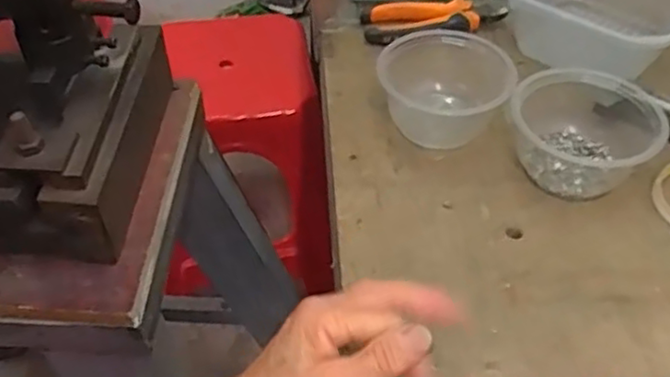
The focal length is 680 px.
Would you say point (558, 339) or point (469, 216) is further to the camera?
point (469, 216)

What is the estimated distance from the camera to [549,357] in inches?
18.57

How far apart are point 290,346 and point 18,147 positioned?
0.274 meters

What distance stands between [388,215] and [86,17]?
0.945 ft

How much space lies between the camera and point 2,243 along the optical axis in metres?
0.547

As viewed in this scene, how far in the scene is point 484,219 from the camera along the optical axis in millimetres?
550

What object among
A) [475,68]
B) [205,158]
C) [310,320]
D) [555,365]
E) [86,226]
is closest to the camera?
[310,320]

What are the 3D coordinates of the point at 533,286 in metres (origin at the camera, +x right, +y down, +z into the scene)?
(0.144, 0.071, 0.507)

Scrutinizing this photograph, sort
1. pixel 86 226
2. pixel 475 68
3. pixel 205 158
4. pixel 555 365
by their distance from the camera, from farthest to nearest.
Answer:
pixel 205 158 → pixel 475 68 → pixel 86 226 → pixel 555 365

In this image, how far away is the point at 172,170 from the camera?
63.1cm

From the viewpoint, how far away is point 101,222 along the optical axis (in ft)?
1.711

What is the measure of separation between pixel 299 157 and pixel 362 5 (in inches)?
14.84

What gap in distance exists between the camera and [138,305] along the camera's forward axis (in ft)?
1.772

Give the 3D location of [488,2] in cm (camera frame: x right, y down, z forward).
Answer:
(16.6, -20.3, 74.2)

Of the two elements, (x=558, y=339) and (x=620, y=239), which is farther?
(x=620, y=239)

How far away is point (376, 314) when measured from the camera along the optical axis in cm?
38.9

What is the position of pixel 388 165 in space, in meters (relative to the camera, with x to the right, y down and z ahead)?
(0.046, -0.021, 0.588)

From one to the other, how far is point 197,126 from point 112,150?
0.628ft

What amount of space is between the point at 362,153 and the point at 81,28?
0.836ft

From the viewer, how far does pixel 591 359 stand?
1.544 ft

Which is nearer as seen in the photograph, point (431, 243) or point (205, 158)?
point (431, 243)

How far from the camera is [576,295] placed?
504 millimetres

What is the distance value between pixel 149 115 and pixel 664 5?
0.565m
